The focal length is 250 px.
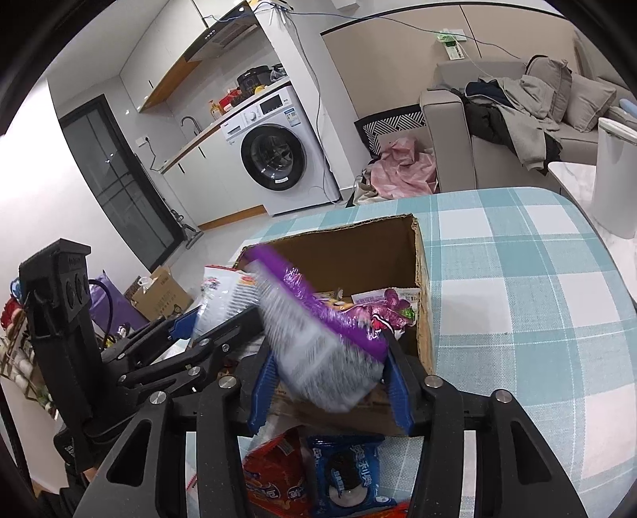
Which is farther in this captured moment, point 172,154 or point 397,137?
point 172,154

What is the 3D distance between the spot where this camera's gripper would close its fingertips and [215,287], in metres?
0.095

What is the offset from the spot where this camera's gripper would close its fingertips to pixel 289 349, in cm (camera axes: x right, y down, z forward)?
(-1.7, -0.8, -3.8)

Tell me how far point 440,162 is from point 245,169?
4.634ft

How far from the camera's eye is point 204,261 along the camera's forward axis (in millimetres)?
1847

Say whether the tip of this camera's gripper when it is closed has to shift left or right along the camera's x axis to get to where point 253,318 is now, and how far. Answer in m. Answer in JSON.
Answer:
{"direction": "left", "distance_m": 0.053}

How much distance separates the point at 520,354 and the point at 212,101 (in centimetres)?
264.3

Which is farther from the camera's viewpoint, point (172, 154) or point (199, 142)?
point (172, 154)

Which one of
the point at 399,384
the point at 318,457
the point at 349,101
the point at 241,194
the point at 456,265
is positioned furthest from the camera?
the point at 241,194

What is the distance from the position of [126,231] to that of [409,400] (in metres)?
2.656

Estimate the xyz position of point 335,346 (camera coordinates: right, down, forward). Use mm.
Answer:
(2, 26, 87)

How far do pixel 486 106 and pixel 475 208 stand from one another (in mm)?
913

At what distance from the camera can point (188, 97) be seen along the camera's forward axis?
171.3cm

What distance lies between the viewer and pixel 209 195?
2.035m

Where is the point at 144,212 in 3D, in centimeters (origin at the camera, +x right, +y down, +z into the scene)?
(-188.3, -63.8, 190.0)

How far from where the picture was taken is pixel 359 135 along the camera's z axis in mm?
1599

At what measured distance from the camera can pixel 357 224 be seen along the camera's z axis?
0.695 ft

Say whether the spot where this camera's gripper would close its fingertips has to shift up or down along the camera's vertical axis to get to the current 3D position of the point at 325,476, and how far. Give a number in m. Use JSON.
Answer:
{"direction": "down", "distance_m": 0.111}

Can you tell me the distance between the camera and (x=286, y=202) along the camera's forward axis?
1707 mm

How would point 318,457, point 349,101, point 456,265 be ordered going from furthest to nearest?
point 349,101 → point 456,265 → point 318,457

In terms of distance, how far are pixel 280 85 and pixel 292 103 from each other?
15.7 centimetres

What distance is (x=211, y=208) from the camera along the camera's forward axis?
2.161 metres

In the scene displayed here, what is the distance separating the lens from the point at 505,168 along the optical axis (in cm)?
82.5

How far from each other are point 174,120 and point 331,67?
193.2 centimetres

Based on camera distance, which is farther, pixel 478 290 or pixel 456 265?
pixel 456 265

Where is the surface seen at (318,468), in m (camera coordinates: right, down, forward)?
(-0.009, 0.146, 0.143)

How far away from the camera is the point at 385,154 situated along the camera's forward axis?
1643 millimetres
